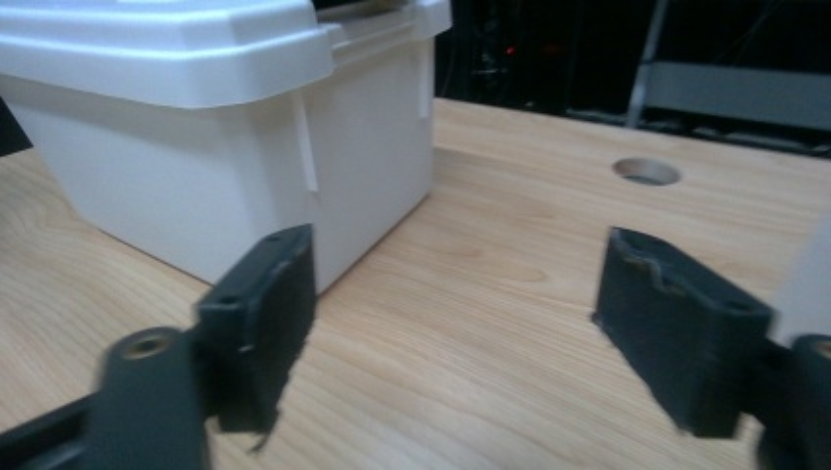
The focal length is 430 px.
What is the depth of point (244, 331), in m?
0.067
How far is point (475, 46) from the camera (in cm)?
150.0
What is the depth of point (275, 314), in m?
0.076
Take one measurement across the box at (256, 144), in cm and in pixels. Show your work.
Real span ≈ 24.5 cm
Endpoints: (36, 144), (430, 144)
Span in the image = 430 - 36 = 394 px
